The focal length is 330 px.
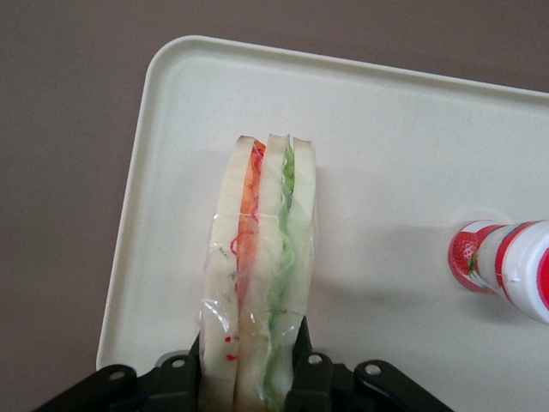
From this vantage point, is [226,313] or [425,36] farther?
[425,36]

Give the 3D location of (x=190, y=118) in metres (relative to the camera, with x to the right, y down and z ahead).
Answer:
(-0.061, -0.065, 0.233)

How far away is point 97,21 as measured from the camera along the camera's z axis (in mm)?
239

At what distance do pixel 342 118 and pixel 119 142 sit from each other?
159mm

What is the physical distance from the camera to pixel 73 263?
237 mm

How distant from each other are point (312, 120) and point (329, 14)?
0.08m

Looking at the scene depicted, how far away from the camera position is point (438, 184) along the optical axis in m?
0.23

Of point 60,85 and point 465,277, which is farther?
point 60,85

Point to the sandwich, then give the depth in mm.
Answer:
(262, 257), 123 mm

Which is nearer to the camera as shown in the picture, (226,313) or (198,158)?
(226,313)

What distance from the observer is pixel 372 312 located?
0.750 ft

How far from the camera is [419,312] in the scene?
0.748ft

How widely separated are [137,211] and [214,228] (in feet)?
0.41

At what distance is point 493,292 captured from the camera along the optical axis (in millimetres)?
210

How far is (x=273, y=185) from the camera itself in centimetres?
13.7

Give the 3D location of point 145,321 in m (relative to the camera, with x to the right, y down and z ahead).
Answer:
(-0.092, 0.078, 0.232)

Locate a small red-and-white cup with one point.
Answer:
(505,267)

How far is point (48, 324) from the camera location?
23.7 cm

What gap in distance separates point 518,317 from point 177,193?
0.821ft
